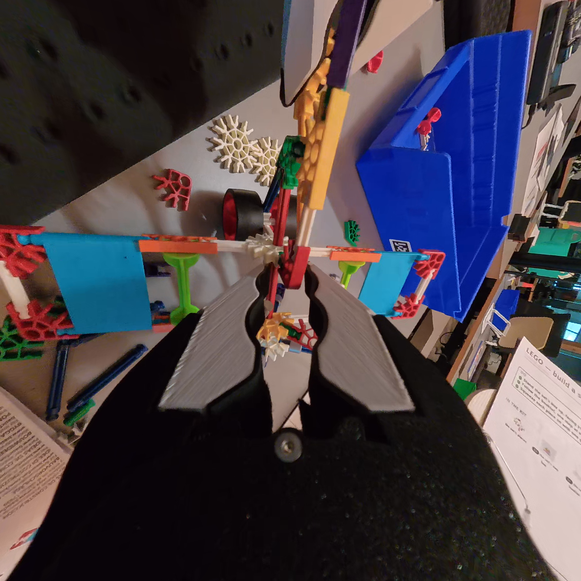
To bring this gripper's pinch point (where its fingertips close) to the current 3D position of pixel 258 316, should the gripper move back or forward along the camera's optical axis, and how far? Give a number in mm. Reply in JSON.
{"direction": "back", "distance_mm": 51}

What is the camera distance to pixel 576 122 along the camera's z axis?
1037mm

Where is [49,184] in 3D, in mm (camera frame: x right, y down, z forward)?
(-116, -51, 117)

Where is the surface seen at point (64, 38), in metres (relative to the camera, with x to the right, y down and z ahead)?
(-0.100, -0.112, 0.108)

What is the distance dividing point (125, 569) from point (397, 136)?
307 mm

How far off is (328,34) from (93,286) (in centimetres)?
14.8

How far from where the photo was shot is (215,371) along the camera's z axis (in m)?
0.071

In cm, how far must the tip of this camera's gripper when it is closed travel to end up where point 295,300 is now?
12.6

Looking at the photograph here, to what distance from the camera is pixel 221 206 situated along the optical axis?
19.3cm

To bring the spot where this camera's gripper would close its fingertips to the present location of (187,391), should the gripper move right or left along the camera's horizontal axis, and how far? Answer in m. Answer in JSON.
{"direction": "left", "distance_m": 0.028}

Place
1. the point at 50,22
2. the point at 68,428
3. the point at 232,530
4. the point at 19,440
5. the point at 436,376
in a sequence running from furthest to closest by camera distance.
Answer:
1. the point at 68,428
2. the point at 19,440
3. the point at 50,22
4. the point at 436,376
5. the point at 232,530

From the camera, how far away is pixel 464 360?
5.510 feet

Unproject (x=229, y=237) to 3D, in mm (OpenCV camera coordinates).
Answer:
(-47, -41, 188)

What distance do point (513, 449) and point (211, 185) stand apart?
408 millimetres

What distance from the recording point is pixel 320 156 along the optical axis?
9.4cm

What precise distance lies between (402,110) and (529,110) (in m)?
0.407

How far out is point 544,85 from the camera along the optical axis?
1.389 ft

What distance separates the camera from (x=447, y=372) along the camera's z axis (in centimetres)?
166.1

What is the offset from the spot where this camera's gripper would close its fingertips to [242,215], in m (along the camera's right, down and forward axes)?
(-0.032, -0.034, 0.007)

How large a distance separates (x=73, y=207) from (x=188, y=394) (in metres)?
0.141

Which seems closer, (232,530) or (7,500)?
(232,530)

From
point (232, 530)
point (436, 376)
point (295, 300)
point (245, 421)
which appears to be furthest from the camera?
point (295, 300)

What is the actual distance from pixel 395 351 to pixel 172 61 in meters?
0.186

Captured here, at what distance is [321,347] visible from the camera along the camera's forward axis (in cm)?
8.0

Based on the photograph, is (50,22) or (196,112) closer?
(50,22)

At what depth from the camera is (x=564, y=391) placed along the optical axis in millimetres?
307
